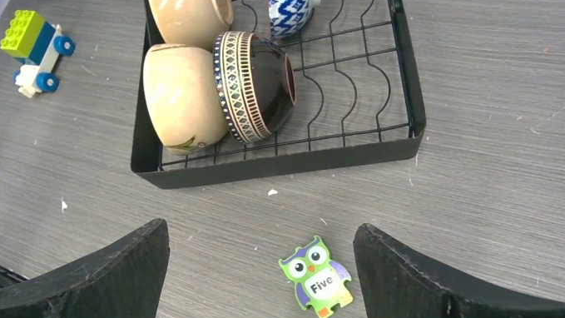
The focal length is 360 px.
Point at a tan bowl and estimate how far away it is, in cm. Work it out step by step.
Position in the image: (185, 110)
Endpoints: (172, 44), (194, 152)
Apparent size = √((194 - 172)² + (152 - 44)²) = 110 px
Actual size ≈ 10.4 cm
Depth = focal length · actual size / apparent size = 360 · 10.4 / 110 = 34.0 cm
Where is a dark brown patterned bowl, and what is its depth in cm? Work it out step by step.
Position in the image: (253, 72)
Endpoints: (243, 33), (268, 135)
Apparent size = √((268 - 243)² + (135 - 33)²) = 105 px
Actual size ≈ 9.7 cm
Depth = focal length · actual size / apparent size = 360 · 9.7 / 105 = 33.3 cm
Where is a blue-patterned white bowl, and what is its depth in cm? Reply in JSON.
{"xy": [294, 0], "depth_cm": 36.1}
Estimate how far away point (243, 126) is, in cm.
33.5
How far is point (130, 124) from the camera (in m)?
0.477
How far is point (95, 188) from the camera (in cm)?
46.1
